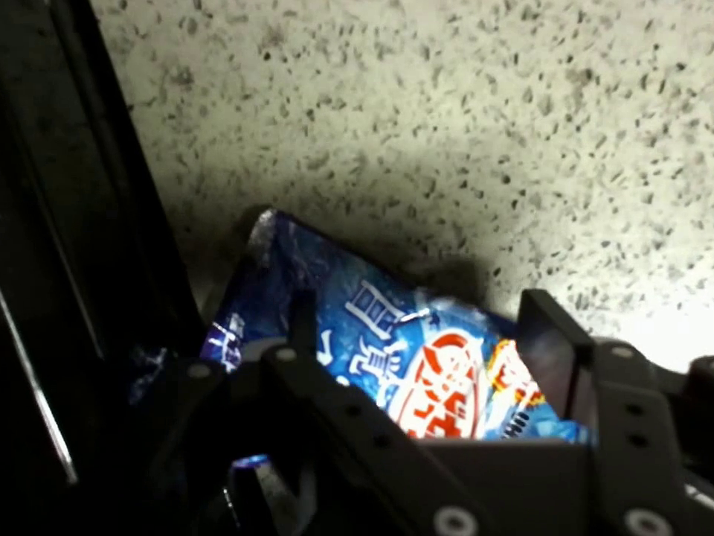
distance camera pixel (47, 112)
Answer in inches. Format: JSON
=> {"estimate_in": 5.1}
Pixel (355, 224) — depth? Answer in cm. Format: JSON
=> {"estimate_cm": 17.8}
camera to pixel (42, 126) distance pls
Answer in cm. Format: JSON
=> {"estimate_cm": 12.5}
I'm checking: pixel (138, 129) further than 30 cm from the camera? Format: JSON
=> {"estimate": false}
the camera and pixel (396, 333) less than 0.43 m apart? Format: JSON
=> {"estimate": true}
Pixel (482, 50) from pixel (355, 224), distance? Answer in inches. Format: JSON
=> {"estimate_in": 2.6}
